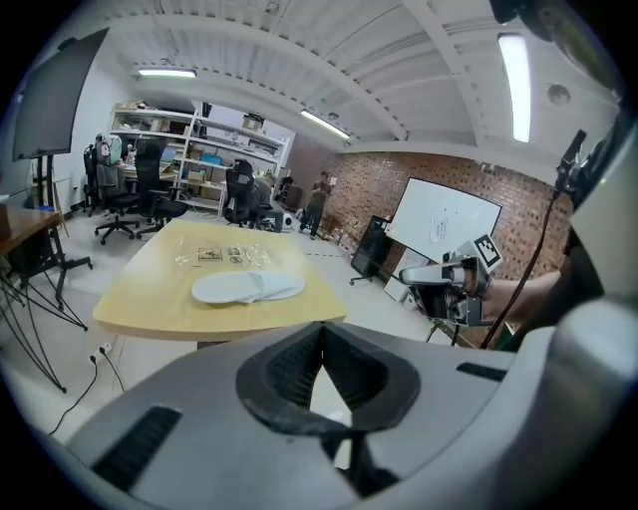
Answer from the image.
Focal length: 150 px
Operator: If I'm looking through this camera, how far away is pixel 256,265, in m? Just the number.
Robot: 0.476
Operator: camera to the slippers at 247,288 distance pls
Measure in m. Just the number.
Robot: 0.330
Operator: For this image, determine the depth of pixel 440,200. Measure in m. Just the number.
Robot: 1.476
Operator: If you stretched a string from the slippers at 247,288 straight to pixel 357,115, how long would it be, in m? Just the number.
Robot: 3.773
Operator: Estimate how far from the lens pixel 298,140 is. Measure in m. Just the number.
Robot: 6.916
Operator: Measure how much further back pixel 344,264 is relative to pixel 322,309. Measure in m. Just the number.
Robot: 2.380
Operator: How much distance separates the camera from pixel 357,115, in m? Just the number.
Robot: 2.500
